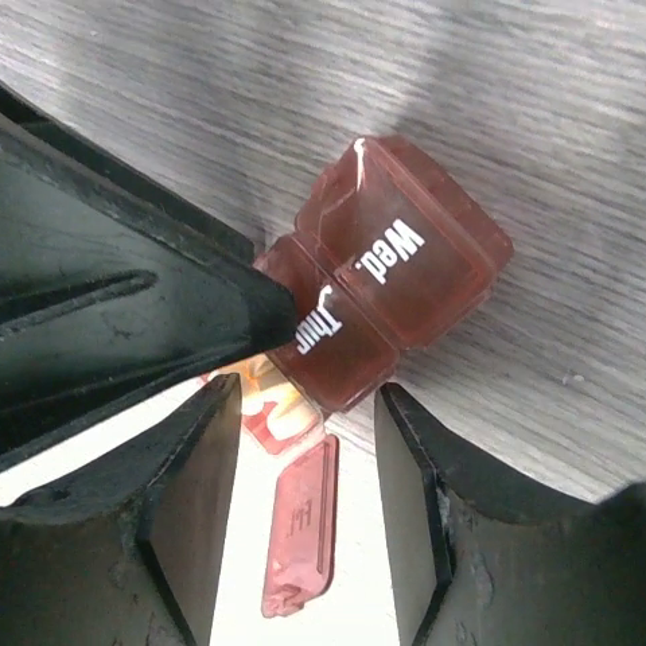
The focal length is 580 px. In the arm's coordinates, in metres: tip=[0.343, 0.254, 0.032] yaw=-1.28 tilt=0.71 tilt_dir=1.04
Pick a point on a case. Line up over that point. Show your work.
Case: pixel (399, 275)
Where the gripper would land: (302, 390)
Gap right in the picture ~ 0.027 m
Gap up in the picture ~ 0.037 m
Picture right, in the arm's axes = (cos(yaw), sin(yaw)) = (cos(-1.28), sin(-1.28)) = (0.287, -0.958)
Picture up, in the arm's axes = (-sin(yaw), cos(yaw)) = (0.958, 0.287)
Move = gap right * picture right + gap up * picture up = 0.027 * (0.287, -0.958) + 0.037 * (0.958, 0.287) = (0.043, -0.015) m
New position = tip + move = (0.343, 0.254) + (0.043, -0.015) = (0.386, 0.239) m
Distance to move = sqrt(0.043**2 + (-0.015)**2) = 0.046 m
Lined up to begin with (within 0.02 m)? 0.046 >= 0.02, so no
